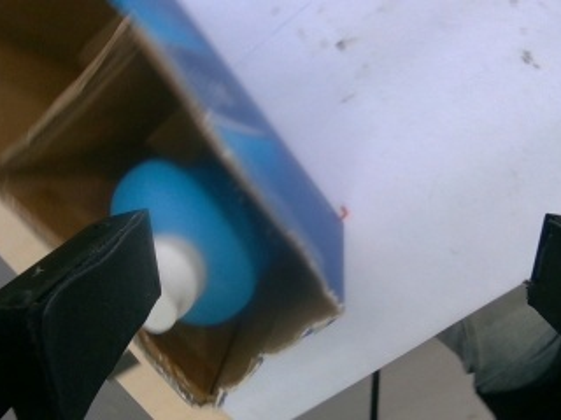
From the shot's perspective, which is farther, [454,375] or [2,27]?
[454,375]

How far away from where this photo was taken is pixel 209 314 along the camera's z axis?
0.18 metres

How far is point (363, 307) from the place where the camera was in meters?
0.35

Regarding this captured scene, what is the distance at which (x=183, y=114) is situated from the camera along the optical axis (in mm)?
323

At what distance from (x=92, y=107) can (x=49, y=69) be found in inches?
4.92

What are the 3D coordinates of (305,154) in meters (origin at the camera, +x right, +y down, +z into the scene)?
(0.022, -0.047, 0.322)

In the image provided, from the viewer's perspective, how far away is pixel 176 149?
331 millimetres

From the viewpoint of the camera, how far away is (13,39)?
0.854 feet

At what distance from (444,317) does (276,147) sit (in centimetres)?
21.8

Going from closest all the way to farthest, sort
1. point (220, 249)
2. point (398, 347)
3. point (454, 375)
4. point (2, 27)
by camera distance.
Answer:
point (220, 249) < point (2, 27) < point (398, 347) < point (454, 375)

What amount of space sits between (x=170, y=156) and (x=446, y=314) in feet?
0.93

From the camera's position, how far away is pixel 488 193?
308mm

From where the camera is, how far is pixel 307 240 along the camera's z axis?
18.6 cm

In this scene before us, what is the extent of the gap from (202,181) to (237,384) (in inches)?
4.01

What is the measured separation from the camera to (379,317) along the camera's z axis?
13.63 inches

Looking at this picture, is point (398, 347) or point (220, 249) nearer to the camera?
point (220, 249)

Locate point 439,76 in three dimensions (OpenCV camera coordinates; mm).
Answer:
(126, -107, 293)

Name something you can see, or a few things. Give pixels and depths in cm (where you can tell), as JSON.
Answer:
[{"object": "box", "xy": [258, 149]}, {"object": "white cap", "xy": [176, 280], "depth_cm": 14.9}, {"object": "bottle", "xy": [213, 235], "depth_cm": 17.4}]
